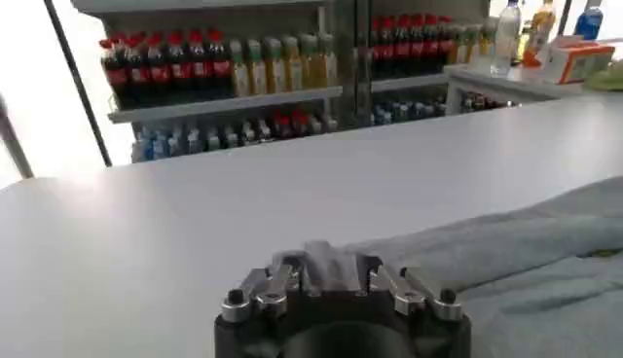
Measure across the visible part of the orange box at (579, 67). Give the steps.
Real span ≈ 10.3 cm
Edge pixels: (575, 44), (582, 81)
Span in pixels = √((582 − 575)² + (81 − 44)²) = 38 px
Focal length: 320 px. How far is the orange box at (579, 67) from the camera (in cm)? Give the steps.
Distance from the camera = focal length × real span / span in pixels = 320 × 10.3 / 38 = 86.7 cm
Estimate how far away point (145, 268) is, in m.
0.30
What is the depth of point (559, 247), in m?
0.28
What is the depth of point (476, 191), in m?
0.39
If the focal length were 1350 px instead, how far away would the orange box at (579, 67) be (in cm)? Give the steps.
Distance from the camera = focal length × real span / span in pixels = 1350 × 10.3 / 38 = 365.9 cm
